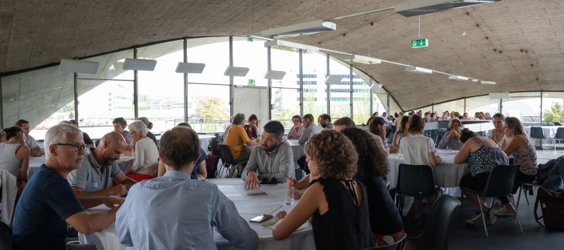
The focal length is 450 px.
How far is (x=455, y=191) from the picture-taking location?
6.63m

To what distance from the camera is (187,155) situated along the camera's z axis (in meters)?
2.03

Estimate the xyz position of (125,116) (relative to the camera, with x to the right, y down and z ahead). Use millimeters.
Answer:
(-4895, -254, 13938)

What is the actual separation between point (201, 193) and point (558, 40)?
740 inches

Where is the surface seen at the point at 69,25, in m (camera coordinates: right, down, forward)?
(-4.56, -2.13, 9.55)

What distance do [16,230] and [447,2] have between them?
4359 mm

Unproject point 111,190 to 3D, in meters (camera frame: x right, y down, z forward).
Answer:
(-1.17, 0.45, 3.05)

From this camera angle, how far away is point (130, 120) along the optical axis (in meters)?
13.9

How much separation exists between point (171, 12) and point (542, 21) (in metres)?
12.2

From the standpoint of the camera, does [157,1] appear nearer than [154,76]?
Yes

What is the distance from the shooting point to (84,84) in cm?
1287

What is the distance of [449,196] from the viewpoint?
281cm

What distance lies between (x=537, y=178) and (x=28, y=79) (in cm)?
1160

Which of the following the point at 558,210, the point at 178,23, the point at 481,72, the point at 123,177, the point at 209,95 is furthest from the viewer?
the point at 481,72

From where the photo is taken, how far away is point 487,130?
1376cm

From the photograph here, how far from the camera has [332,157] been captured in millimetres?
2406

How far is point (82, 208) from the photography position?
7.36 ft

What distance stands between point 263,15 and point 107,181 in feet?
31.8

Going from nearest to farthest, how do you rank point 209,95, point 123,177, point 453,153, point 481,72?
1. point 123,177
2. point 453,153
3. point 209,95
4. point 481,72

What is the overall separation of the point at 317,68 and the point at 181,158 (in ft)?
57.0

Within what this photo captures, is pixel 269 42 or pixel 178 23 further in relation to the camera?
pixel 178 23

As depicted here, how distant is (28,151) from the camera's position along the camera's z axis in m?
4.74

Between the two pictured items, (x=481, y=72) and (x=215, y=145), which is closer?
(x=215, y=145)
